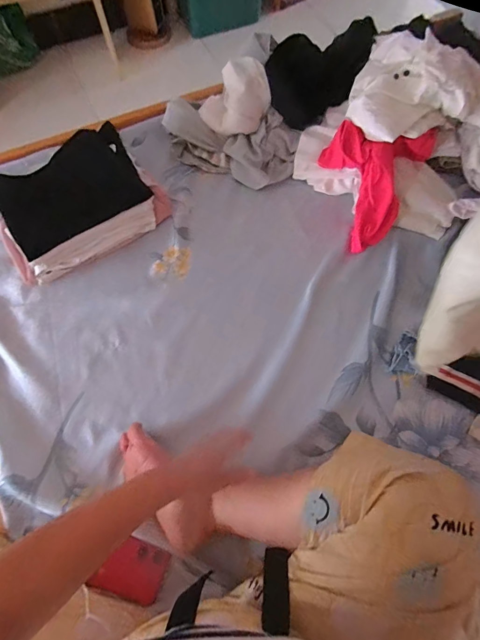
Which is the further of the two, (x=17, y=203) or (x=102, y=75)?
(x=102, y=75)

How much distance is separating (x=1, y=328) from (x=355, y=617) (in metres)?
0.74

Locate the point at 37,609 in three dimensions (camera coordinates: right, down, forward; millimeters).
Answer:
(-179, 256, 309)

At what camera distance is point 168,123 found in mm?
842

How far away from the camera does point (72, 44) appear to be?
60.67 inches

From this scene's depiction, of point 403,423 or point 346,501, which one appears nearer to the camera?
point 346,501

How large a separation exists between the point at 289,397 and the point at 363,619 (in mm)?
321

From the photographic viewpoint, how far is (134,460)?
558 millimetres

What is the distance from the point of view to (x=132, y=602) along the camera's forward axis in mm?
522

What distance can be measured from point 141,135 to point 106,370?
578mm

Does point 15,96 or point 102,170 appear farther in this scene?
point 15,96

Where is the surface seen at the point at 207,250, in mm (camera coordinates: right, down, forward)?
(-71, -150, 758)

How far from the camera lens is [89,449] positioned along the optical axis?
1.999 feet

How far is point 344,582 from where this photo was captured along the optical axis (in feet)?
1.34

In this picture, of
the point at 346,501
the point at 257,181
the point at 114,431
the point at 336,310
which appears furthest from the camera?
the point at 257,181

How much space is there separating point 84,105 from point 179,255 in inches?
53.13

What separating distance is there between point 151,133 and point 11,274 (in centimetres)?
46.7

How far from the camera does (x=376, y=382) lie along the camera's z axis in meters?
0.65

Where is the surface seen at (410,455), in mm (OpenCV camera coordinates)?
(241, 191, 494)

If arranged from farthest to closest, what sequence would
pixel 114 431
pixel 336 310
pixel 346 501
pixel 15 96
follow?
pixel 15 96, pixel 336 310, pixel 114 431, pixel 346 501

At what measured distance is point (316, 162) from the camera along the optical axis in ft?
2.65

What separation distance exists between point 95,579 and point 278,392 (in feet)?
1.32

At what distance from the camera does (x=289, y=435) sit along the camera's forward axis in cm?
62.1
